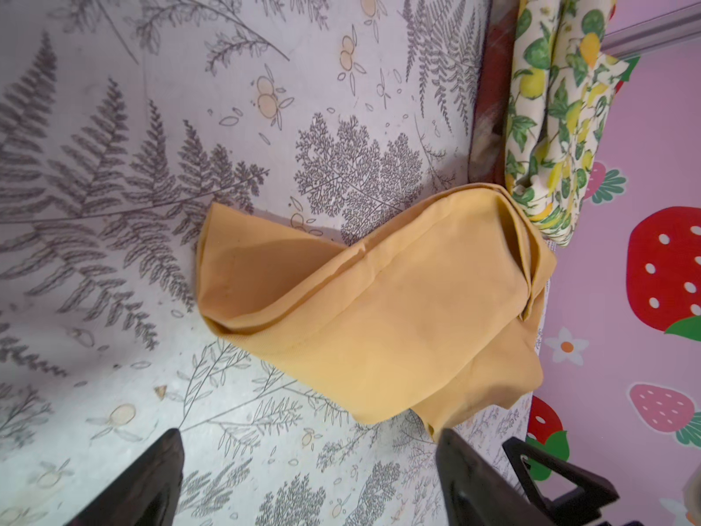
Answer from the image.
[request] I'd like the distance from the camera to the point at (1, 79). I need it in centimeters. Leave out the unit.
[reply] 7.5
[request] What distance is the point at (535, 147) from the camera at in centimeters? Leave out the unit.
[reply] 25.4
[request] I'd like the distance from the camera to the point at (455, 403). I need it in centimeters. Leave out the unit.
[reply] 24.1
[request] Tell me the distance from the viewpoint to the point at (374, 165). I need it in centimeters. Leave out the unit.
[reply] 19.9
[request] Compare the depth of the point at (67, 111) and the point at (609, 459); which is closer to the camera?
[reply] point at (67, 111)
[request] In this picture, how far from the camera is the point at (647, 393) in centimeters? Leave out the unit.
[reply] 53.0
